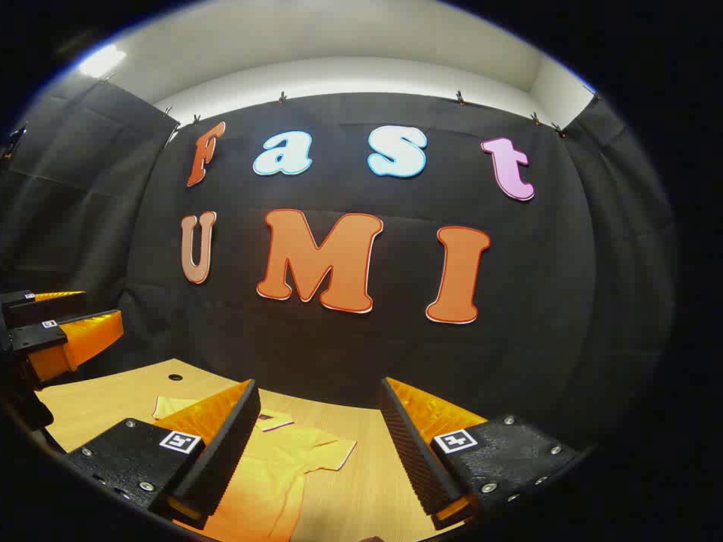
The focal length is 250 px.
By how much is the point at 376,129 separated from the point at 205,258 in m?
0.803

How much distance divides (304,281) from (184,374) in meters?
0.567

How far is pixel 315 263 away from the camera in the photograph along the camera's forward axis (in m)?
0.669

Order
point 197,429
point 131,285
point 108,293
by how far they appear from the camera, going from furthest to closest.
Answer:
point 131,285
point 108,293
point 197,429

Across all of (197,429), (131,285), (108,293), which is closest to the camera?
(197,429)

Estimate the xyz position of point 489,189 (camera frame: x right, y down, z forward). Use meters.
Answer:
(0.426, -0.294, 0.665)

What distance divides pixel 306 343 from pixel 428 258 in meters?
0.446

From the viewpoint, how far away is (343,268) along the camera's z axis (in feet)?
2.174

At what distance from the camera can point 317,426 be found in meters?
0.514

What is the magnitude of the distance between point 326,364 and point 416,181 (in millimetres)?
684

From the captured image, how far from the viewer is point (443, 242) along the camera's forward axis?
2.148 ft

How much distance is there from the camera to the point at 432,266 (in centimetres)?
65.2

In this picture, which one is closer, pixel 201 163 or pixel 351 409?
pixel 351 409

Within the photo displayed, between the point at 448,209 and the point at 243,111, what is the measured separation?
3.247 feet

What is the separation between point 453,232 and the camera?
0.655m

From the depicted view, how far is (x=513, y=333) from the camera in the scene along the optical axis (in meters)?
0.629

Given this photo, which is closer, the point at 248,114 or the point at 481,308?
the point at 481,308

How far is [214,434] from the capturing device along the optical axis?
0.206 feet

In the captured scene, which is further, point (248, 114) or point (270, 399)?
point (248, 114)

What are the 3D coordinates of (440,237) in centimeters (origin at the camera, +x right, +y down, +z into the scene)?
(22.6, -10.6, 65.6)

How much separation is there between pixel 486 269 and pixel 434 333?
0.838 ft

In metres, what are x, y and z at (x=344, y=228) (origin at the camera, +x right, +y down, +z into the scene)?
(-0.045, -0.136, 0.671)

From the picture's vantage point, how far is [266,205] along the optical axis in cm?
71.4
